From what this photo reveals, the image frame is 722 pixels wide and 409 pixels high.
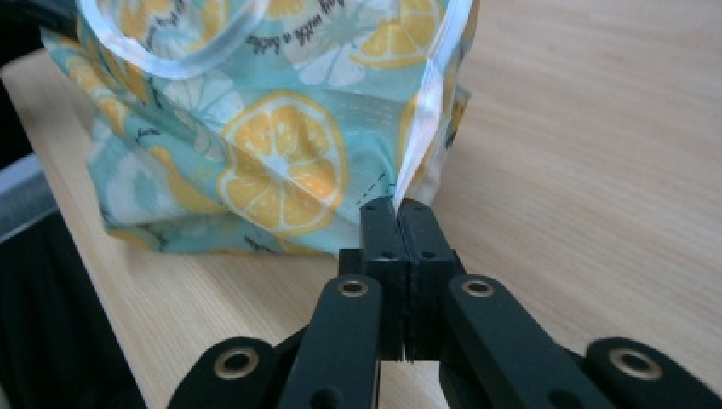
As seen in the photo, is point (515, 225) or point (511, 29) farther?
point (511, 29)

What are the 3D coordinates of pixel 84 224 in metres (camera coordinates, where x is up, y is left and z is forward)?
(-0.013, 0.181, 0.241)

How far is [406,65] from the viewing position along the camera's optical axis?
139 millimetres

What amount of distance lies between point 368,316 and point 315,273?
0.130m

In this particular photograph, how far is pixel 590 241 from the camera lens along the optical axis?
17.8 cm

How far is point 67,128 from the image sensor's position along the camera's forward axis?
0.324m

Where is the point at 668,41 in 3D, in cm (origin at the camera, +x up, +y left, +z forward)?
(12.0, -22.8, 27.2)

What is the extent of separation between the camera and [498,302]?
0.066m

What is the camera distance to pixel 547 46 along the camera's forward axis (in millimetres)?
292

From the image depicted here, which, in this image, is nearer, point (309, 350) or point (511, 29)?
point (309, 350)

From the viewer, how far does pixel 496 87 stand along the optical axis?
26.8 cm

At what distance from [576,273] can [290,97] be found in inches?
5.88

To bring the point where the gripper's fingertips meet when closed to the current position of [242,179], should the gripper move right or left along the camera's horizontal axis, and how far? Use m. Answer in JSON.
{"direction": "left", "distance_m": 0.060}

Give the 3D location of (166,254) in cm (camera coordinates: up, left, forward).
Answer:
(-2.9, 11.2, 21.3)

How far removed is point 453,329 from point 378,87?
101mm

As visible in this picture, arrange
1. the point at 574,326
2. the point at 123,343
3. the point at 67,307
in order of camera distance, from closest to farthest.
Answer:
the point at 574,326
the point at 123,343
the point at 67,307

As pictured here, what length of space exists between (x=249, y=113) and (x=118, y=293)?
13.0 cm

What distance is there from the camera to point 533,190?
202 millimetres

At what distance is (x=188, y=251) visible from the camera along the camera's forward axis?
8.23 inches

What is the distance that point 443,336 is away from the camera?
7.7 centimetres

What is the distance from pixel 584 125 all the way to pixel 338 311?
0.229 meters

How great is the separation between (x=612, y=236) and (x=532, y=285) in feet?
0.163

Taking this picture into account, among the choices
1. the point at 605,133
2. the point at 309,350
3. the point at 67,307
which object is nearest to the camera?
the point at 309,350

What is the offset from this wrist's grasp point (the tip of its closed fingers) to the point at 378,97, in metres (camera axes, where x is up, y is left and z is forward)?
(0.046, 0.002, 0.024)

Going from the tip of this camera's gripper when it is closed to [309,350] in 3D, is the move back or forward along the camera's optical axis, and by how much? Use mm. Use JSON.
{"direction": "back", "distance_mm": 57}

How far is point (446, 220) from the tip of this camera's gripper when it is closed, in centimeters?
9.5

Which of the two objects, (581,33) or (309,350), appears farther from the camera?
(581,33)
